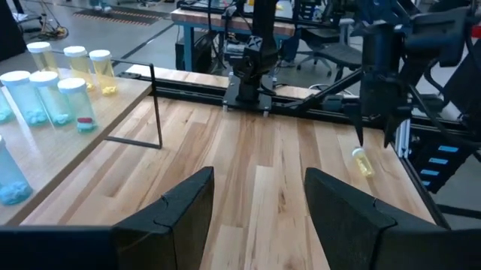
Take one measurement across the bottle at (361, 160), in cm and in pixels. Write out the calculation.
Actual size ≈ 6.4 cm
Endpoints: (356, 149), (370, 176)
Size in pixels = √((370 − 356)² + (176 − 149)²) = 30 px
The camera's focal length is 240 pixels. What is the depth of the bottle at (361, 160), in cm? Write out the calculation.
Depth = focal length × actual size ÷ size in pixels = 240 × 6.4 ÷ 30 = 51.2 cm
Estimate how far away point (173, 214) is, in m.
0.064
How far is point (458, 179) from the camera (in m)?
1.735
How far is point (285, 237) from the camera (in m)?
0.365
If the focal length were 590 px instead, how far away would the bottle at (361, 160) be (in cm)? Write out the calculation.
Depth = focal length × actual size ÷ size in pixels = 590 × 6.4 ÷ 30 = 125.9 cm
